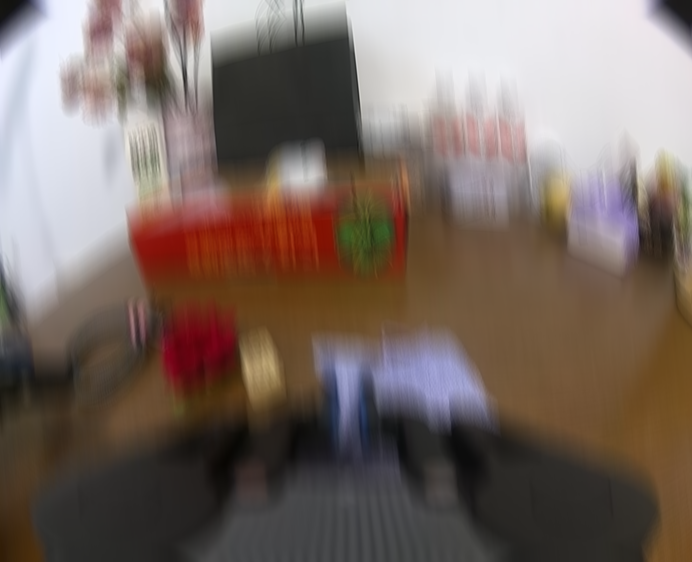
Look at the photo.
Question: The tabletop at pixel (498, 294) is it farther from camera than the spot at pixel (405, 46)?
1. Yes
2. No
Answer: 2

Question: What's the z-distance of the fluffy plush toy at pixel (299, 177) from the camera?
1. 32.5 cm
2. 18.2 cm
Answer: 1

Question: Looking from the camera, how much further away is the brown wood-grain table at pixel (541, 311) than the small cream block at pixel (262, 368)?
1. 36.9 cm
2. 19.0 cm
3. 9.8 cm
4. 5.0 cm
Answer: 4

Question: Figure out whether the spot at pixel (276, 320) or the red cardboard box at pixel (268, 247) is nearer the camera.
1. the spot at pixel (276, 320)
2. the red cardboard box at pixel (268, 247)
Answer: 1

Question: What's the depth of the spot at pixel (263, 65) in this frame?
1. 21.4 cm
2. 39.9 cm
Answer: 2

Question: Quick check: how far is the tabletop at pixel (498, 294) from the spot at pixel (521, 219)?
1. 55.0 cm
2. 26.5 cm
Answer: 2

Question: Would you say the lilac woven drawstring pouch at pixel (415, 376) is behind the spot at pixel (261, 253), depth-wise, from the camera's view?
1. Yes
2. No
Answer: 2

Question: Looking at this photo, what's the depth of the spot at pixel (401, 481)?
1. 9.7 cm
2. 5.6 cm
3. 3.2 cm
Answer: 2

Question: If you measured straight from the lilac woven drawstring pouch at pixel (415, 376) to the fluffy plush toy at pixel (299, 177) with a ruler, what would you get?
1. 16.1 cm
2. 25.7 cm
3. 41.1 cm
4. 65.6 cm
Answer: 2

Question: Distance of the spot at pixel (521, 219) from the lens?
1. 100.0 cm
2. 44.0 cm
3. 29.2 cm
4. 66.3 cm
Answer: 2

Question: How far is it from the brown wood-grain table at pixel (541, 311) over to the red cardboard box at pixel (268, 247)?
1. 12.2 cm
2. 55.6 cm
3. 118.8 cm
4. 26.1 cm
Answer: 4

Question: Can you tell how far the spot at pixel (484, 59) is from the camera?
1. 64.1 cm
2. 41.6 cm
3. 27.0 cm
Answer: 2

